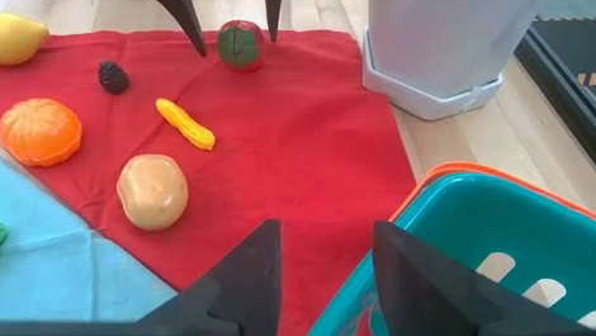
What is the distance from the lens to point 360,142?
1.065 ft

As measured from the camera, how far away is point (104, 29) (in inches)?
16.06

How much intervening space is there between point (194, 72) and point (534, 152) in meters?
0.30

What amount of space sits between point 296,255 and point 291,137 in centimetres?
10.1

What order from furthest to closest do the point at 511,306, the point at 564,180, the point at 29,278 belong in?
the point at 564,180, the point at 29,278, the point at 511,306

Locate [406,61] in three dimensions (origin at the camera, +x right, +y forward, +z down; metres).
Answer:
(0.086, 0.334, -0.085)

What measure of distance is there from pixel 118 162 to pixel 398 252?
0.26 meters

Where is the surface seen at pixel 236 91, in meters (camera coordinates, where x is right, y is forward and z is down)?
(-0.054, 0.356, -0.066)

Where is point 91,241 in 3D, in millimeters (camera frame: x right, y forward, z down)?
(-132, 256, 47)

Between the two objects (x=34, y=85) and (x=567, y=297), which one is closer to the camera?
(x=567, y=297)

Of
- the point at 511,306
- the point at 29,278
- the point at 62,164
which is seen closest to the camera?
the point at 511,306

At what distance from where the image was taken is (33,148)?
0.28 meters

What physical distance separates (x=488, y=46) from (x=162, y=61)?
0.891 ft

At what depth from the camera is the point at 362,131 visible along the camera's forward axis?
0.33m

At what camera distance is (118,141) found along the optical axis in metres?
0.31

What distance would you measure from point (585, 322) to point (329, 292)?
0.14m

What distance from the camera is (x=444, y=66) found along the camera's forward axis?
0.33 m

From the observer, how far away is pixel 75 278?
243 millimetres

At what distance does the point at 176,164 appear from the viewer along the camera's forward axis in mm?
274

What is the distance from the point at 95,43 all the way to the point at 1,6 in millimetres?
137

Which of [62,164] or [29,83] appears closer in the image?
[62,164]

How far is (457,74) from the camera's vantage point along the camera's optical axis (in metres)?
0.33

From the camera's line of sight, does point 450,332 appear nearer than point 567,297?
Yes
